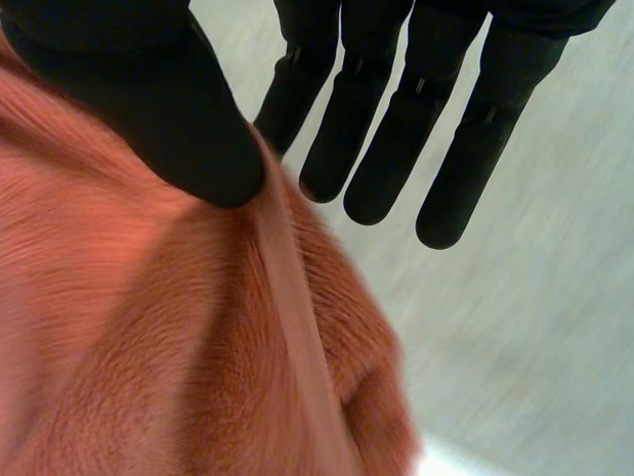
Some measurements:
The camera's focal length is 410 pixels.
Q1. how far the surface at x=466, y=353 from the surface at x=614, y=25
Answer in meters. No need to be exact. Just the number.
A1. 0.48

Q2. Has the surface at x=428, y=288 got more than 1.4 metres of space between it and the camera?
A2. no

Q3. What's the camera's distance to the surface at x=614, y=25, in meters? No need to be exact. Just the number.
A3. 0.53

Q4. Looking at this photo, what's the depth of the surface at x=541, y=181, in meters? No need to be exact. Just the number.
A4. 0.55

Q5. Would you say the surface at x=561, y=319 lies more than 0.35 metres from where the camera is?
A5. yes

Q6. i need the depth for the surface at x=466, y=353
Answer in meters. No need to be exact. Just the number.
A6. 0.57

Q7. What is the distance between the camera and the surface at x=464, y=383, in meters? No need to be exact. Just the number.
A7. 0.57

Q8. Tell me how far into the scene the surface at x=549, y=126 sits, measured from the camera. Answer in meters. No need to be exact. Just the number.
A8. 0.54

